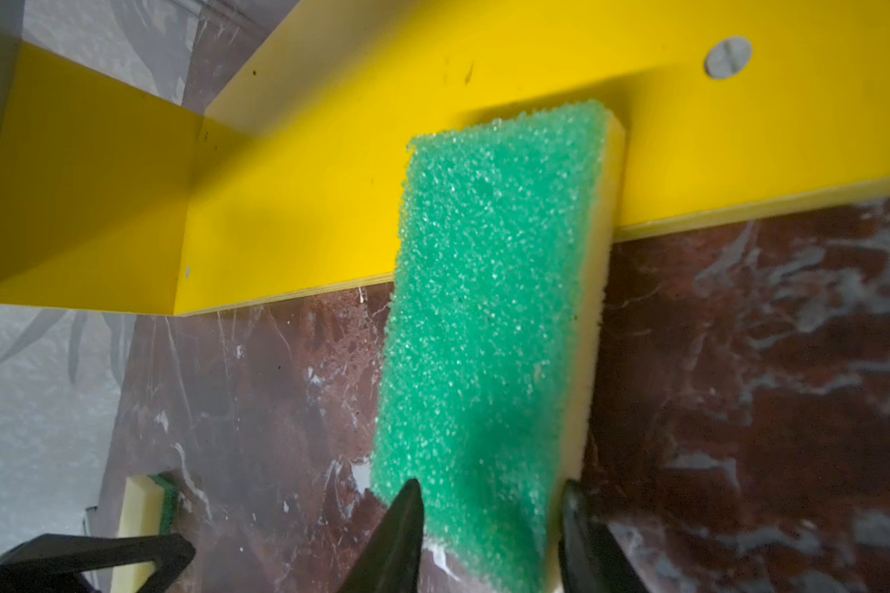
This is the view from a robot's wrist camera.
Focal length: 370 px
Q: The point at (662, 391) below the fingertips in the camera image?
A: No.
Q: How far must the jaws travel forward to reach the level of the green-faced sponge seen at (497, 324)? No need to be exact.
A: 0.02m or so.
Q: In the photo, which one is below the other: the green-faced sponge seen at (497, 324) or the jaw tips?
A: The jaw tips appear below the green-faced sponge seen at (497, 324) in the photo.
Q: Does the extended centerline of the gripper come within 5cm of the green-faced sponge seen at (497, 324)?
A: Yes.
